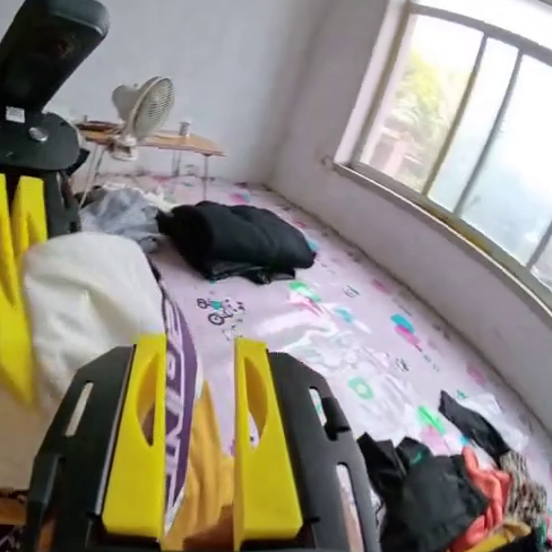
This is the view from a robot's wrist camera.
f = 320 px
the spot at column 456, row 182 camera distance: 182 cm
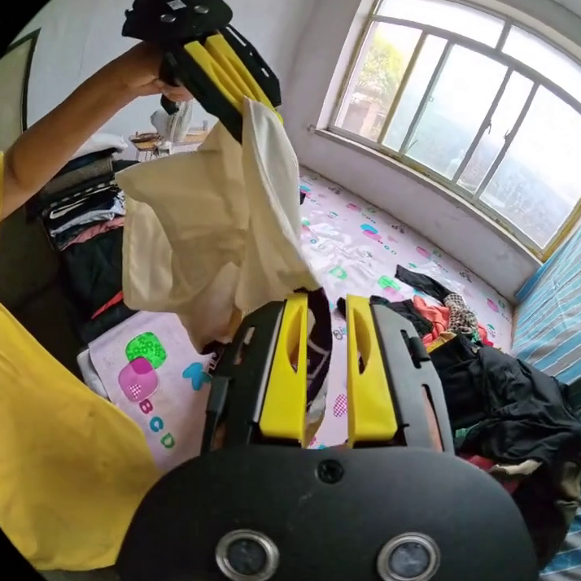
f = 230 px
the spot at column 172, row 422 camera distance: 51 cm
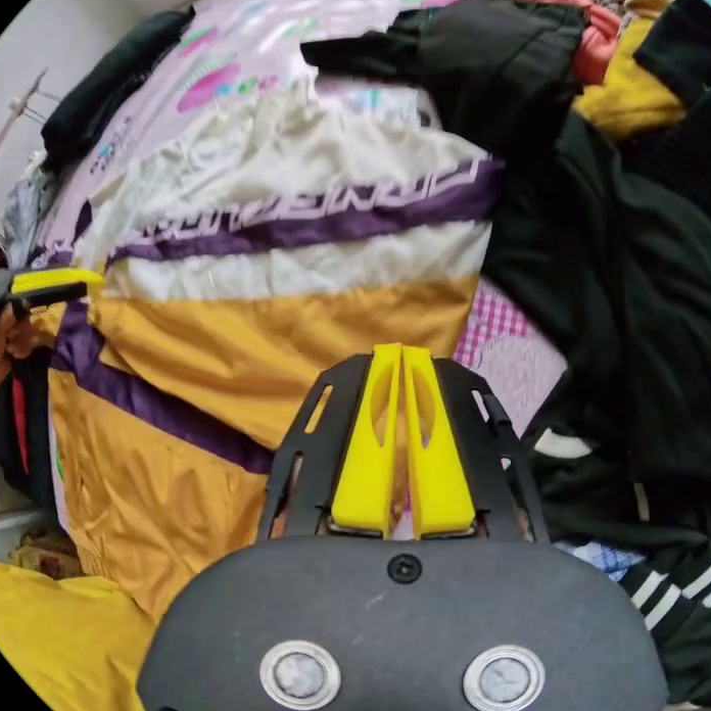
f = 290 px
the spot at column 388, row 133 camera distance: 22 cm
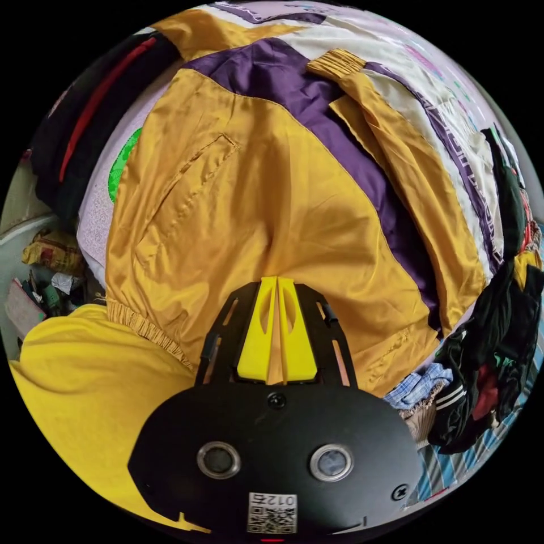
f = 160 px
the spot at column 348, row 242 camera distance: 14 cm
